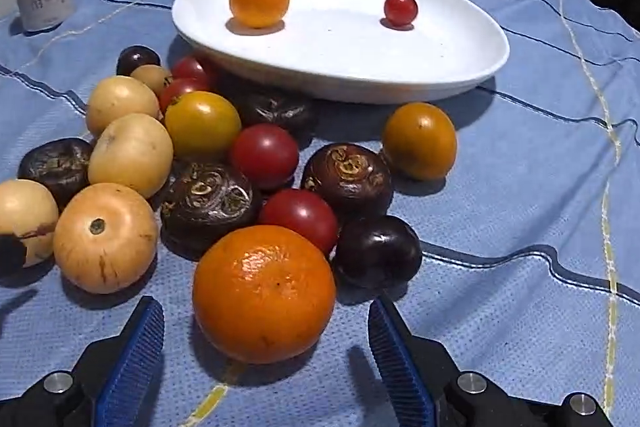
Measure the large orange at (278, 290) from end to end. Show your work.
Physical size ≈ 4.5 cm
Edge pixels: (193, 309), (334, 278)
Size in pixels = √((334 − 193)² + (309 − 278)²) = 144 px
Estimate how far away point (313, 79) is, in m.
0.199
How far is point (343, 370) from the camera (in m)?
0.130
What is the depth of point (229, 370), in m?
0.133
